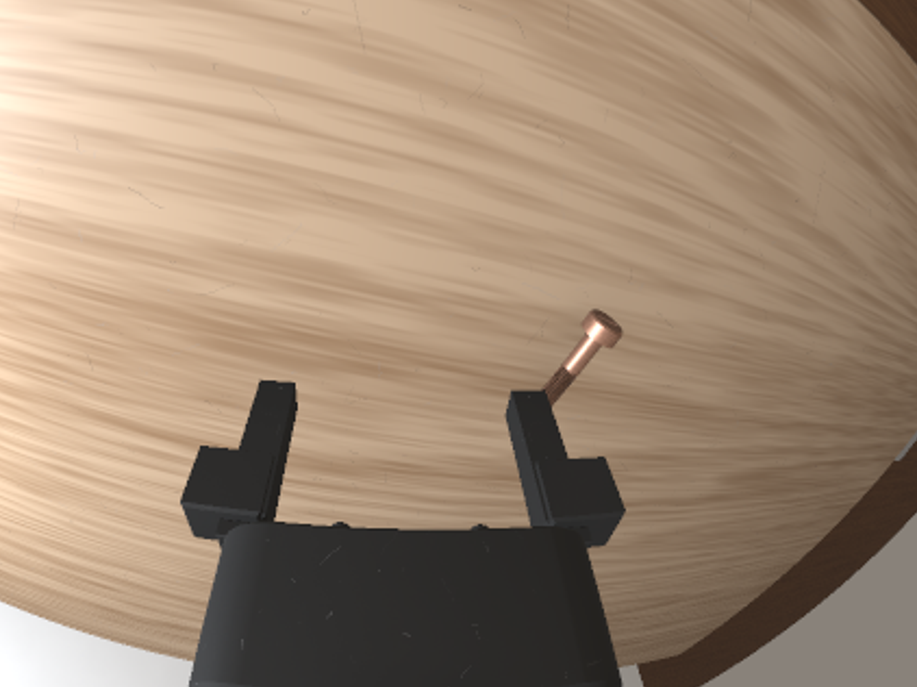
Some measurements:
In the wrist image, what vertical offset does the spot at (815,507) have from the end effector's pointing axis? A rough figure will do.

That's 19 centimetres down, gripper frame.

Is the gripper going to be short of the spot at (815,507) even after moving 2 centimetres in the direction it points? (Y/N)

Y

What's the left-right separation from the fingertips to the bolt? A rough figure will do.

It's 7 centimetres right.

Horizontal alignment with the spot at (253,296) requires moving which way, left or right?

Left for the spot at (253,296).

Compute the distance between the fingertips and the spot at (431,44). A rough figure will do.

roughly 12 centimetres

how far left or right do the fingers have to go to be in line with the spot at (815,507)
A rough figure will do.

35 centimetres right or so.

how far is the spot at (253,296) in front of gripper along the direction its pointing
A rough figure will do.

1 centimetre along the approach axis.

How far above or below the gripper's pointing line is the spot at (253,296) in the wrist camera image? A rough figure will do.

Approximately 3 centimetres up.

